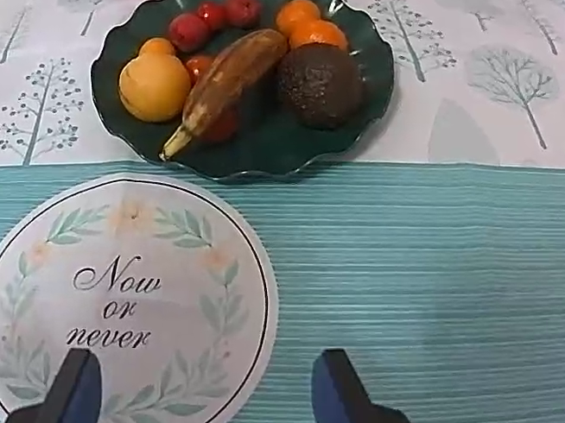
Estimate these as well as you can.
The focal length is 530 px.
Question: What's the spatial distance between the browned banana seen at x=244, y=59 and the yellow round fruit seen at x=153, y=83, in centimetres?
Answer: Looks like 7.0cm.

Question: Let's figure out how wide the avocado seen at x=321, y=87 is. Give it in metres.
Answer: About 0.060m.

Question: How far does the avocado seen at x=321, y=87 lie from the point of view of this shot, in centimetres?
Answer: The camera is 34.2cm from the avocado seen at x=321, y=87.

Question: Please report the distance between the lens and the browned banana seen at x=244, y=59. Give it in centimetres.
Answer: Close to 33.8cm.

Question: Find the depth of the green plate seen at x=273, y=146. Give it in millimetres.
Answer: 376mm, roughly.

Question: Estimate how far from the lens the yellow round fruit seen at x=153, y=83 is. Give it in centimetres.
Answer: 36.7cm or so.

